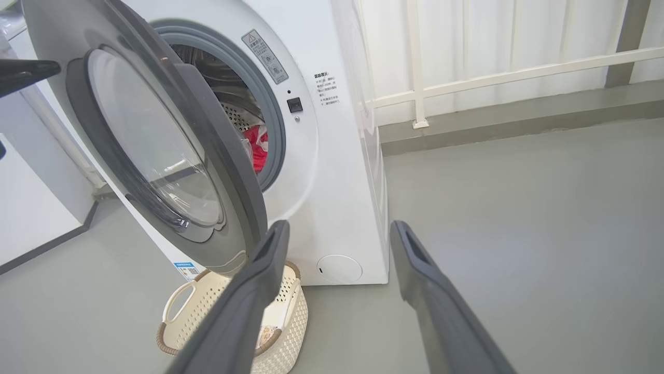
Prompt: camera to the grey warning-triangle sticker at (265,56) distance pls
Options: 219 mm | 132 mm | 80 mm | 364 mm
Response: 364 mm

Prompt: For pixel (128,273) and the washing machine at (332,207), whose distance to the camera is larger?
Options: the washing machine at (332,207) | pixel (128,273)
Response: pixel (128,273)

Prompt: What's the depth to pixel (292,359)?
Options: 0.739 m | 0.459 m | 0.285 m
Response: 0.459 m

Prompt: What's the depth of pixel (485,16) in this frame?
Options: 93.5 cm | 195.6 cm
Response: 93.5 cm

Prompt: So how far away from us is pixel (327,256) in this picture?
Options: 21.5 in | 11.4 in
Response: 21.5 in

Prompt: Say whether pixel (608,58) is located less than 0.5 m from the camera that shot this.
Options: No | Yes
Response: No

